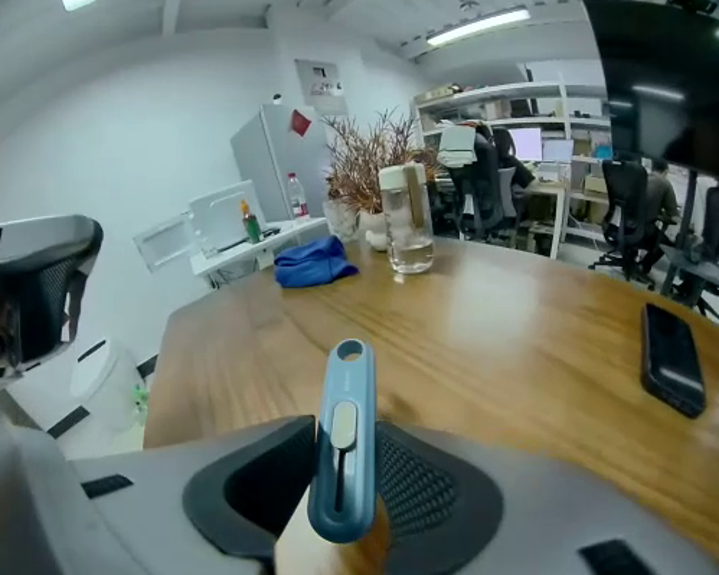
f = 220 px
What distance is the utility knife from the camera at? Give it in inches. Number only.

3.6

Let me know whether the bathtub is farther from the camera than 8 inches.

can't see any bathtub

